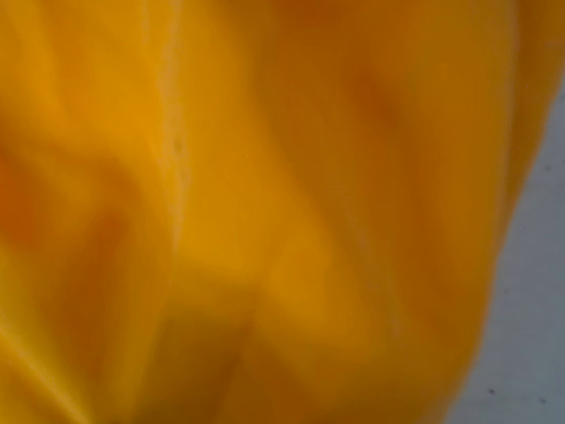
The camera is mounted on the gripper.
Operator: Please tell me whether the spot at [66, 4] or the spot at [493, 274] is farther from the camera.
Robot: spot at [493, 274]
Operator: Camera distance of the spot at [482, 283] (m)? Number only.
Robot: 0.089
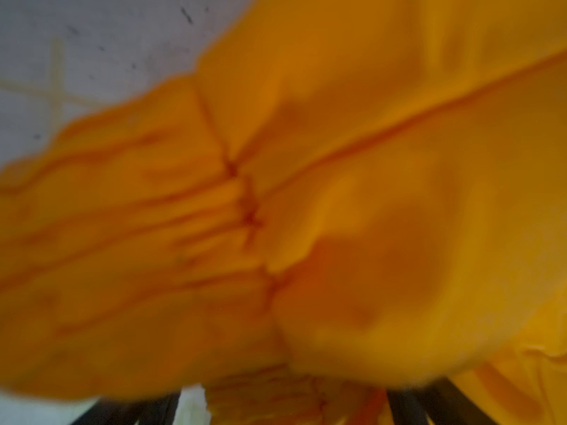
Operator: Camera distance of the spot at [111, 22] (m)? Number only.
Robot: 0.071
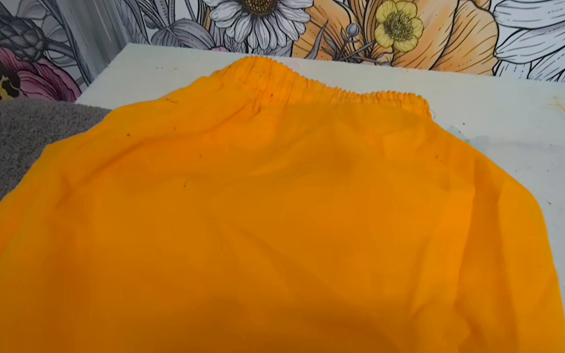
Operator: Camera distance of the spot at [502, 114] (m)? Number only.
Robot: 0.342
